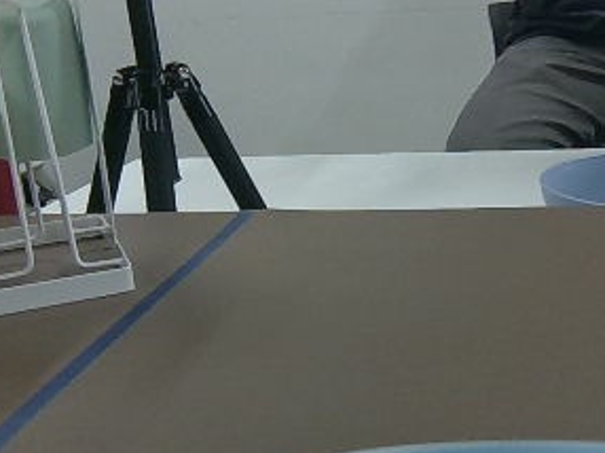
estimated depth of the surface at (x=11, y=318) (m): 0.54
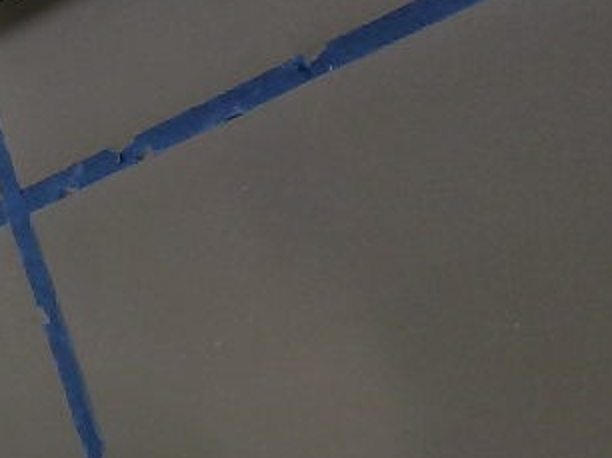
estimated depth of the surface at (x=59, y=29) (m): 0.35
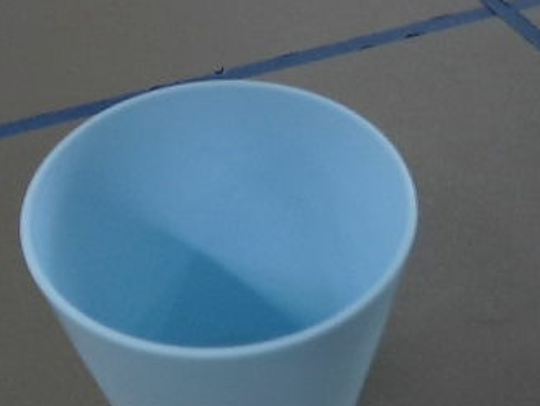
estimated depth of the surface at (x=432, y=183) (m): 0.28
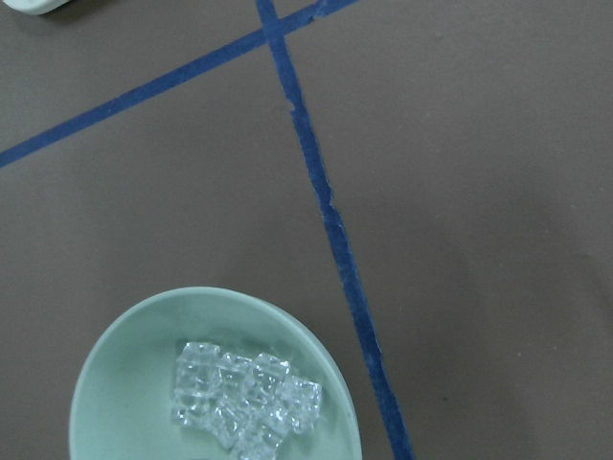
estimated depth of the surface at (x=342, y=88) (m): 0.24
